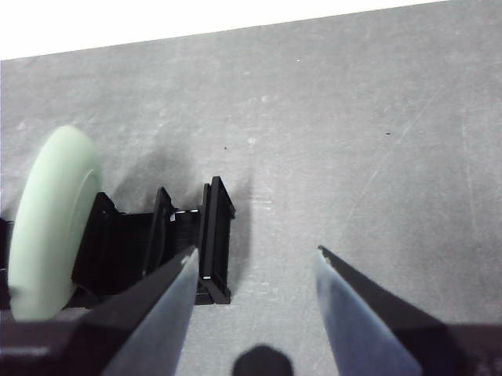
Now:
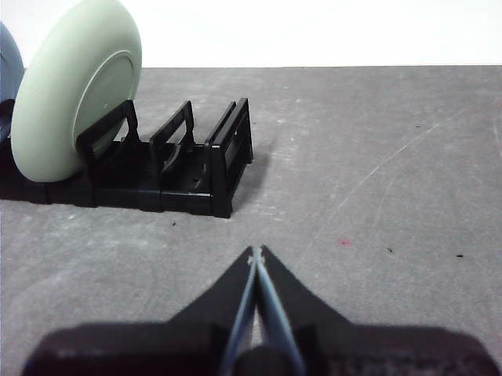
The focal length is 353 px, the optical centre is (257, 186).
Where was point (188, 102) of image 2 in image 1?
[160, 189]
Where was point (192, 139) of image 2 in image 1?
[172, 206]
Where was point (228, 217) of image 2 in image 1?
[229, 302]
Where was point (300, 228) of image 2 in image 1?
[293, 308]
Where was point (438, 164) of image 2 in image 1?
[409, 197]
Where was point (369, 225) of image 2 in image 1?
hidden
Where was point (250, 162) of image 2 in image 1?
[233, 217]
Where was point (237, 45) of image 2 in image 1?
[178, 11]
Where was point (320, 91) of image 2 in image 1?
[284, 77]
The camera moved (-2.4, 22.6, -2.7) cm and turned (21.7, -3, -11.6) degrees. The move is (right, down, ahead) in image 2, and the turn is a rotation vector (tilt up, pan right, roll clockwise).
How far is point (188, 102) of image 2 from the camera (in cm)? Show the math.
Match in image 1: (160, 189)
Lens distortion: small
With the camera's turn undone = (160, 189) rotated by (-21.7, 3, 11.6) degrees = (161, 308)
Shift in y = 308 − 102 = 206 px
Pixels from centre = 308 − 186 = 122 px
Depth = (focal length × move down − pixels from centre × move ahead) ÷ shift = (353 × 22.6 − 122 × (-2.7)) ÷ 206 = (7977.8 − (-329.4)) ÷ 206 = 8307.2 ÷ 206 = 40.3 cm
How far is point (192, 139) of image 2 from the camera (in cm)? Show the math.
Match in image 1: (172, 206)
Lens distortion: small
With the camera's turn undone = (172, 206) rotated by (-21.7, 3, 11.6) degrees = (168, 330)
Shift in y = 330 − 139 = 191 px
Pixels from centre = 330 − 186 = 144 px
Depth = (focal length × move down − pixels from centre × move ahead) ÷ shift = (353 × 22.6 − 144 × (-2.7)) ÷ 191 = (7977.8 − (-388.8)) ÷ 191 = 8366.6 ÷ 191 = 43.8 cm
